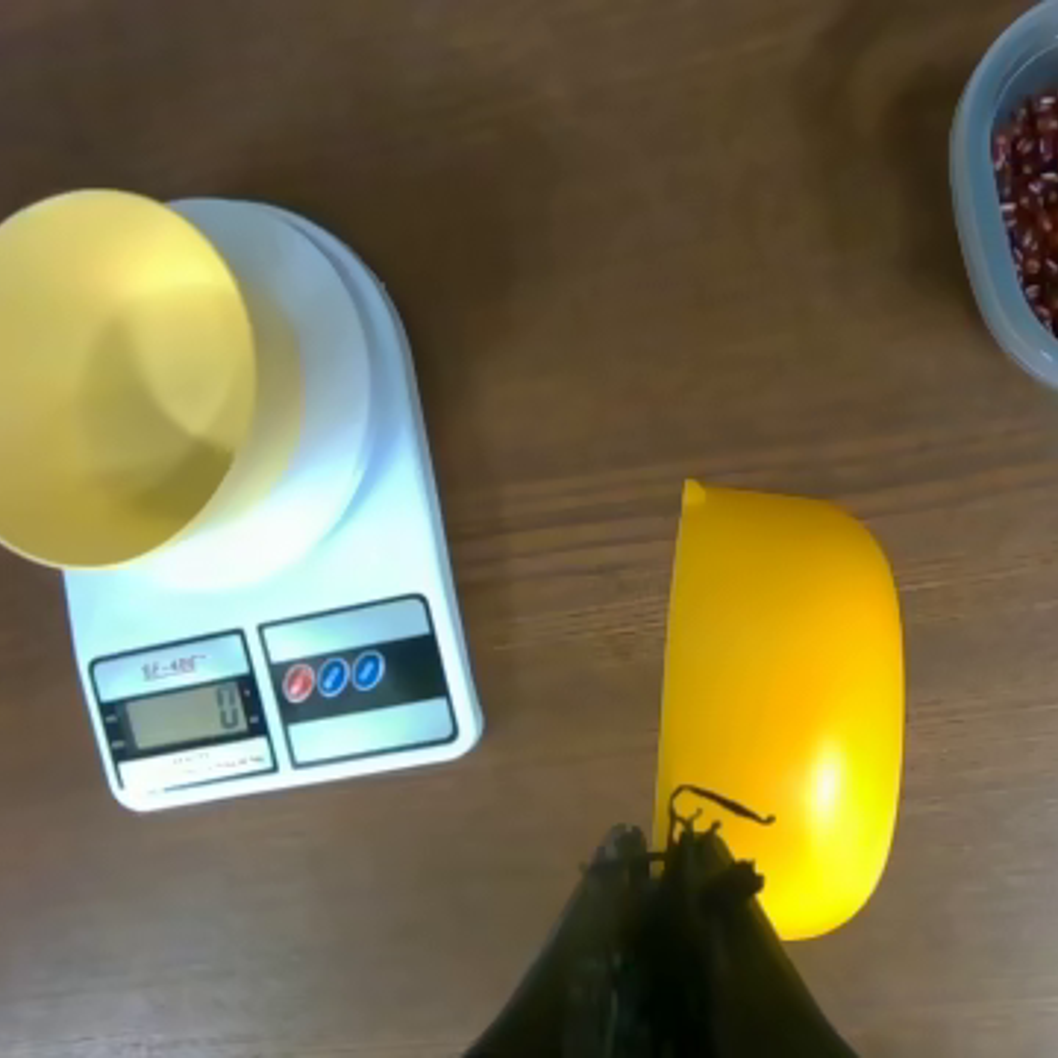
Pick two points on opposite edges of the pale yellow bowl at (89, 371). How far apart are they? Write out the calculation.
Actual span ≈ 11.9 cm
Opposite edges: (92, 192), (92, 565)
Span in pixels = 565 - 192 = 373 px
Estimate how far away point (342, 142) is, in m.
0.379
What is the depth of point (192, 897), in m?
0.378
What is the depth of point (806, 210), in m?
0.346
